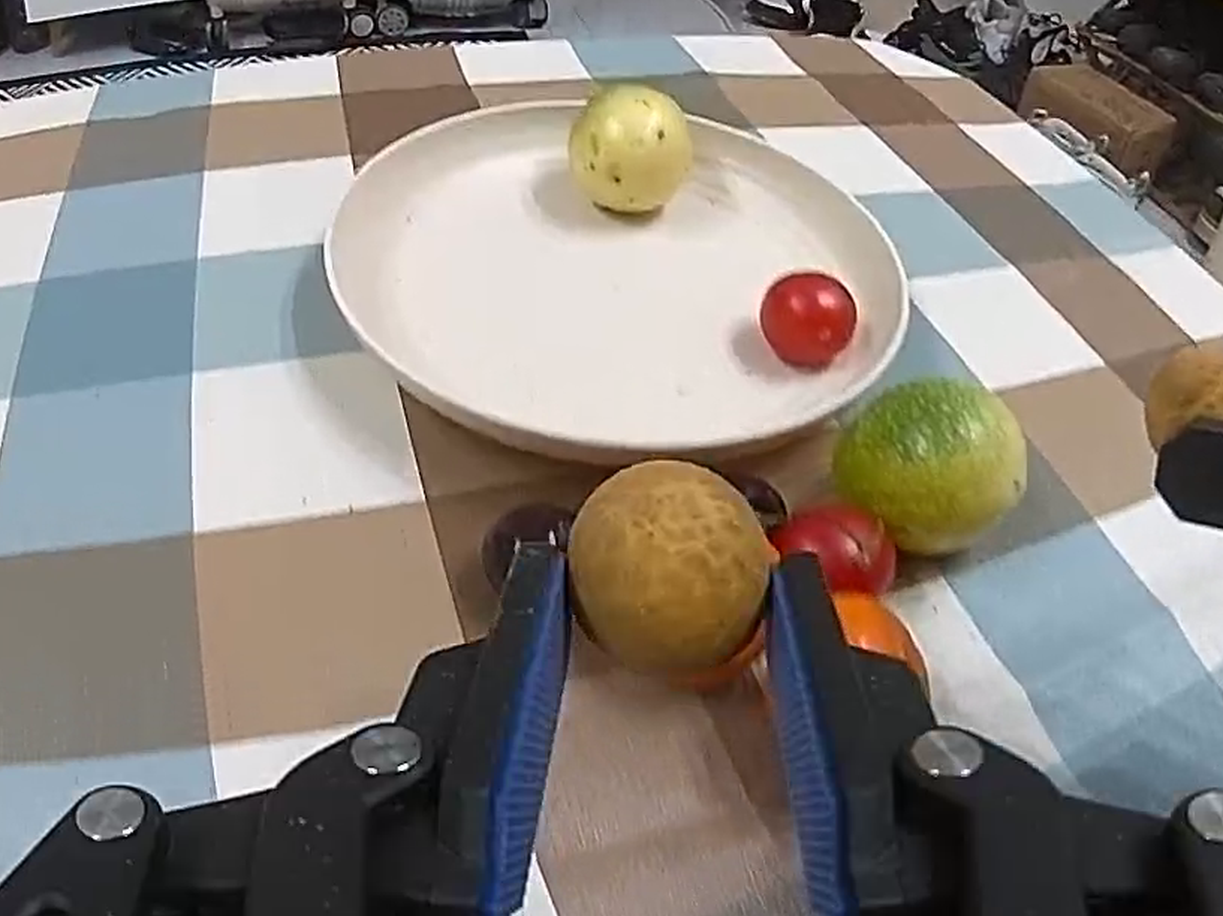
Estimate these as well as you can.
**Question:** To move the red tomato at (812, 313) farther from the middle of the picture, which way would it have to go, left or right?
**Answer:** Right

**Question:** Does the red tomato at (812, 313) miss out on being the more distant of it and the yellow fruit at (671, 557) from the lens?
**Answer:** No

